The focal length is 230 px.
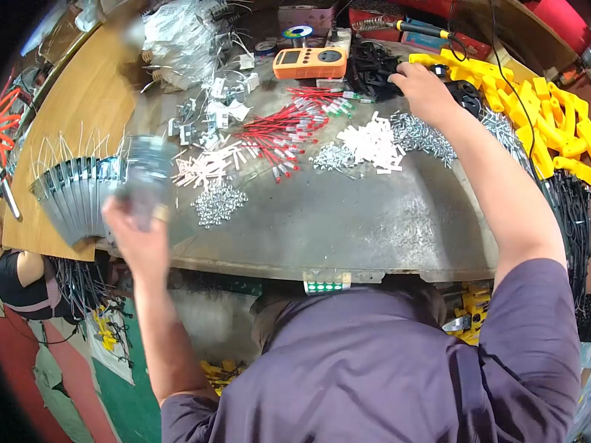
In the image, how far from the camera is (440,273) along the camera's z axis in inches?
11.12

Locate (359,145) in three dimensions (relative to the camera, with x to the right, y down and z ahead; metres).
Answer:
(0.099, -0.121, 0.333)

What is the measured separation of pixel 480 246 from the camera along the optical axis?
28.1cm

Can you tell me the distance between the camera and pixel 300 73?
0.338 meters

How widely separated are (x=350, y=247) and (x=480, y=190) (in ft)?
0.665

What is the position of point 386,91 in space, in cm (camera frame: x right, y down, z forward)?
(16.6, -25.1, 35.7)

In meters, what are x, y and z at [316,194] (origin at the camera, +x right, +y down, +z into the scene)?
(0.030, -0.040, 0.334)

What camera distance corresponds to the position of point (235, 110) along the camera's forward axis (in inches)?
14.16

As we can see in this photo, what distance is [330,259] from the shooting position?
12.21 inches

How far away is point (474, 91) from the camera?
0.976 ft

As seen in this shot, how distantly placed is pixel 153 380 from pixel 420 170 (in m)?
0.557

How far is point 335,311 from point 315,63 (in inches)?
16.26

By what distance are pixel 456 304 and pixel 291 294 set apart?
96.8 centimetres

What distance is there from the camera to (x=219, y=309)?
1.081m

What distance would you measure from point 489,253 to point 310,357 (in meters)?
0.326

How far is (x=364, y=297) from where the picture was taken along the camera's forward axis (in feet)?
1.174

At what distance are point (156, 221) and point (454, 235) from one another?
1.405 feet

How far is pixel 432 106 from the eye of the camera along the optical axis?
0.256m
